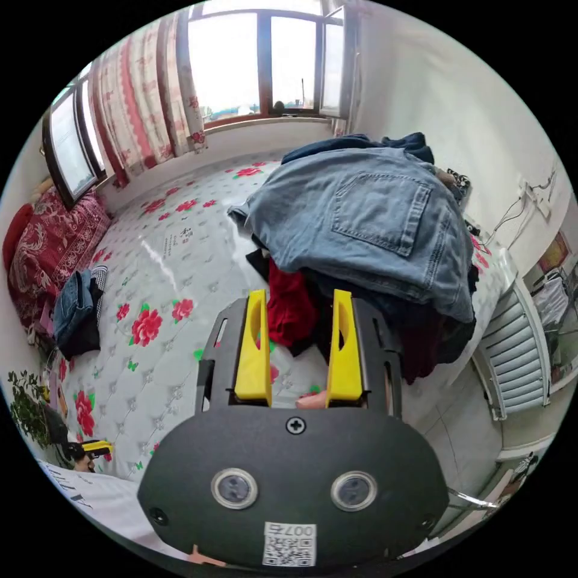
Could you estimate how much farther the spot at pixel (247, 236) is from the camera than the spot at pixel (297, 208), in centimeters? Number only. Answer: 32.9
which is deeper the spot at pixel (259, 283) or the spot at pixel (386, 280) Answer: spot at pixel (259, 283)
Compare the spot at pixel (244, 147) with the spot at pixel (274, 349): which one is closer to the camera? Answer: spot at pixel (274, 349)
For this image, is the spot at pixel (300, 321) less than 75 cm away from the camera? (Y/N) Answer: Y
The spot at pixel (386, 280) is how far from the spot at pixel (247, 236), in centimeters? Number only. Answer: 62.2
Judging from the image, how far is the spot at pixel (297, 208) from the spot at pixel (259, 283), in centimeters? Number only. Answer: 28.0
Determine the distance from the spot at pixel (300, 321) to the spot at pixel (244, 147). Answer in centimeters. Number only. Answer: 181.7
